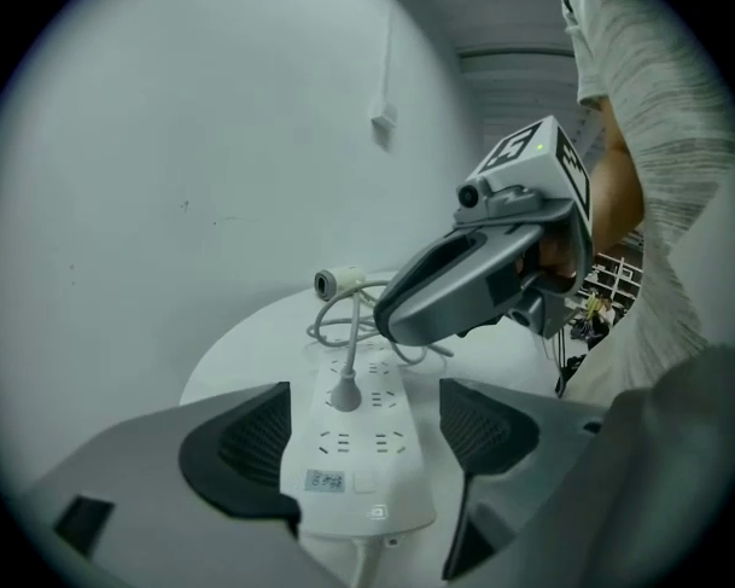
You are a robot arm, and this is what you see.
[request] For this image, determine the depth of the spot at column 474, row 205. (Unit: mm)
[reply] The depth is 132 mm.
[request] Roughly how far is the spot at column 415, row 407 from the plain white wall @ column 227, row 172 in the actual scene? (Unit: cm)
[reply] I get 50.0 cm.
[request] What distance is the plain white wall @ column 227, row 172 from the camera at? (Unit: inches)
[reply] Somewhere near 10.6 in.
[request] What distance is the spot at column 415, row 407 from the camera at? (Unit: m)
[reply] Looks like 0.171 m.
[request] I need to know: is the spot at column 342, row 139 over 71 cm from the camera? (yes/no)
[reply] No.
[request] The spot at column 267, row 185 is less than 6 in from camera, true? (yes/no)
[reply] No.
